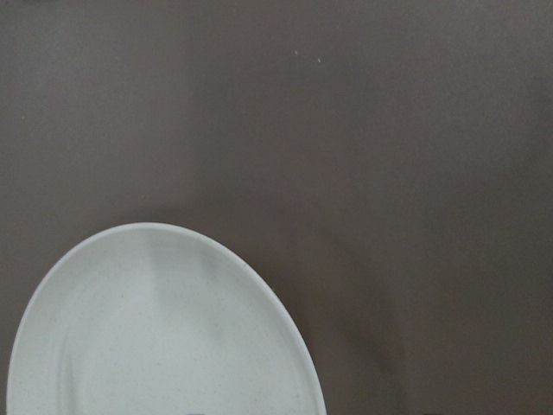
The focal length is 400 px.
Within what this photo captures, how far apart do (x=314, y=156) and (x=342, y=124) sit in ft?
0.071

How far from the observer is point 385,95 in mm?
204

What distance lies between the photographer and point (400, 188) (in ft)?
0.650

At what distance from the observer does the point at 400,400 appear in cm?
19.1

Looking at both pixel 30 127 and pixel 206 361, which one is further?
pixel 30 127

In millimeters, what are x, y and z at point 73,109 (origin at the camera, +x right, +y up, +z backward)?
(-143, 67, -278)

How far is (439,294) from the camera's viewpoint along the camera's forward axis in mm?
188

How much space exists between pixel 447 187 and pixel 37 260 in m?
0.268

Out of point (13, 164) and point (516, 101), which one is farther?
point (13, 164)

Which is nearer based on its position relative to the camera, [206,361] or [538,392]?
[538,392]

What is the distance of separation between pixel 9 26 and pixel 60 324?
0.234 m

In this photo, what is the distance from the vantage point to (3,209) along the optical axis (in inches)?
11.60

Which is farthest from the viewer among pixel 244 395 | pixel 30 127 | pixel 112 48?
pixel 30 127

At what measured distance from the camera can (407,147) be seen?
0.199m

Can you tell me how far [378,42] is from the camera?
0.681ft

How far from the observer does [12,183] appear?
293 millimetres

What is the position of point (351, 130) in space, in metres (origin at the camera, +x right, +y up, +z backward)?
(0.038, 0.040, -0.209)

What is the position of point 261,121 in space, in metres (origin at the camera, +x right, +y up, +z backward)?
(-0.009, 0.048, -0.227)

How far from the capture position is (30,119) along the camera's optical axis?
29.2 cm

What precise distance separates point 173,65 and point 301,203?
0.123 meters

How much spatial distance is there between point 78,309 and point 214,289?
9.5 centimetres

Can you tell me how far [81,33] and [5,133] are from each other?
0.317 ft

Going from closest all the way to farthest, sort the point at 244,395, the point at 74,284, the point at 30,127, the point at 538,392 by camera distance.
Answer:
1. the point at 538,392
2. the point at 244,395
3. the point at 74,284
4. the point at 30,127
